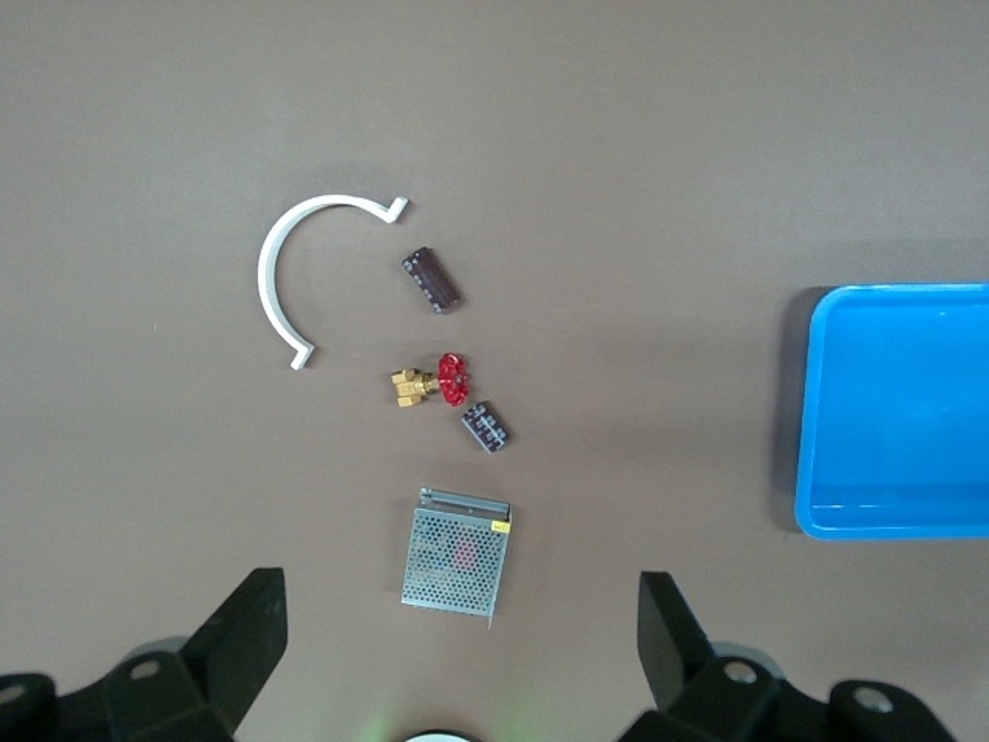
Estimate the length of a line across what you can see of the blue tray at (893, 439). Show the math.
Physical size ~ 26.0 cm
Opposite edges: (892, 286), (892, 537)
Apparent size = 537 - 286 = 251 px
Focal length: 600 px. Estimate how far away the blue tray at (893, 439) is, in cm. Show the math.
Distance = focal length * physical size / apparent size = 600 * 26.0 / 251 = 62.2 cm
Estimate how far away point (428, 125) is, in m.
0.574
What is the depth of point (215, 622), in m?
0.121
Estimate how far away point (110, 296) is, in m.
0.605
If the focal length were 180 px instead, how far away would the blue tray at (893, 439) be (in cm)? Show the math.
Distance = focal length * physical size / apparent size = 180 * 26.0 / 251 = 18.6 cm
